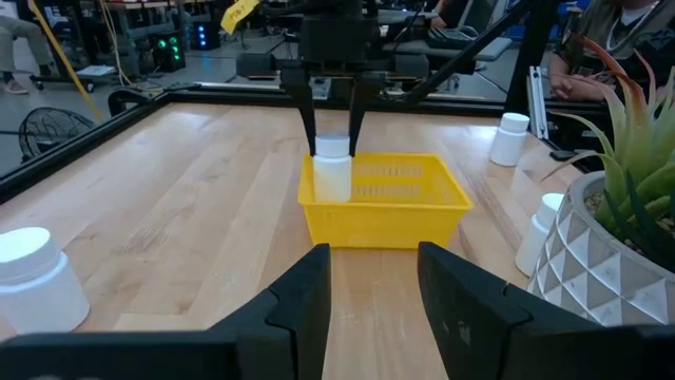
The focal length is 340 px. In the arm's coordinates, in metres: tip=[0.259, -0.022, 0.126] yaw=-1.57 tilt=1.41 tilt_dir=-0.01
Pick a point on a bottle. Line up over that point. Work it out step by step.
Bottle: pixel (542, 220)
Spot straight below the gripper: below the picture
Offset right in the picture ≈ 0.161 m
Offset up in the picture ≈ 0.147 m
Picture right, in the arm's axes = (cos(yaw), sin(yaw)) = (cos(-1.57), sin(-1.57)) = (0.001, -1.000)
Picture up, in the arm's axes = (-sin(yaw), cos(yaw)) = (1.000, 0.001)
Move = offset right × picture right + offset up × picture up = 0.161 × (0.001, -1.000) + 0.147 × (1.000, 0.001) = (0.147, -0.161) m
Target = tip + move = (0.259, -0.022) + (0.147, -0.161) = (0.406, -0.183) m
Distance to move = √(0.147² + (-0.161)²) = 0.218 m
Lined up before the move (within 0.02 m)? 0.218 ≥ 0.02, so no
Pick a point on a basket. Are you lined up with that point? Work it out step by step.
Basket: pixel (399, 214)
Spot straight below the gripper: below the picture
Offset right in the picture ≈ 0.046 m
Offset up in the picture ≈ 0.162 m
Picture right, in the arm's axes = (cos(yaw), sin(yaw)) = (cos(-1.57), sin(-1.57)) = (0.001, -1.000)
Picture up, in the arm's axes = (-sin(yaw), cos(yaw)) = (1.000, 0.001)
Move = offset right × picture right + offset up × picture up = 0.046 × (0.001, -1.000) + 0.162 × (1.000, 0.001) = (0.162, -0.046) m
Target = tip + move = (0.259, -0.022) + (0.162, -0.046) = (0.421, -0.068) m
Distance to move = √(0.162² + (-0.046)²) = 0.168 m
Lined up (within 0.02 m)? 0.168 ≥ 0.02, so no
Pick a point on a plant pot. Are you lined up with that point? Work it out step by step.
Plant pot: pixel (596, 279)
Spot straight below the gripper: below the picture
Offset right in the picture ≈ 0.108 m
Offset up in the picture ≈ 0.028 m
Picture right, in the arm's axes = (cos(yaw), sin(yaw)) = (cos(-1.57), sin(-1.57)) = (0.001, -1.000)
Picture up, in the arm's axes = (-sin(yaw), cos(yaw)) = (1.000, 0.001)
Move = offset right × picture right + offset up × picture up = 0.108 × (0.001, -1.000) + 0.028 × (1.000, 0.001) = (0.028, -0.108) m
Target = tip + move = (0.259, -0.022) + (0.028, -0.108) = (0.287, -0.130) m
Distance to move = √(0.028² + (-0.108)²) = 0.112 m
Lined up (within 0.02 m)? 0.112 ≥ 0.02, so no
